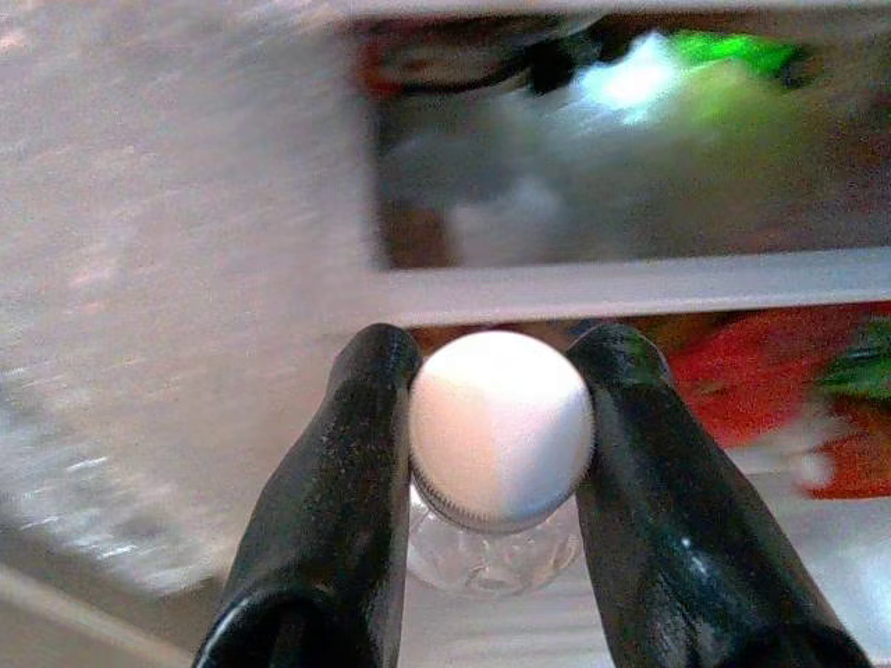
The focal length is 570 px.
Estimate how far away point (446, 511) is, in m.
0.08
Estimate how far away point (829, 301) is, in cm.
33.5
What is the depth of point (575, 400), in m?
0.08
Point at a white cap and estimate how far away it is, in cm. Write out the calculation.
Location: (499, 409)
Edges: (501, 331), (501, 532)
Span in the image = 532 - 331 = 201 px
Real span ≈ 2.9 cm
Depth = focal length × real span / span in the image = 570 × 2.9 / 201 = 8.2 cm
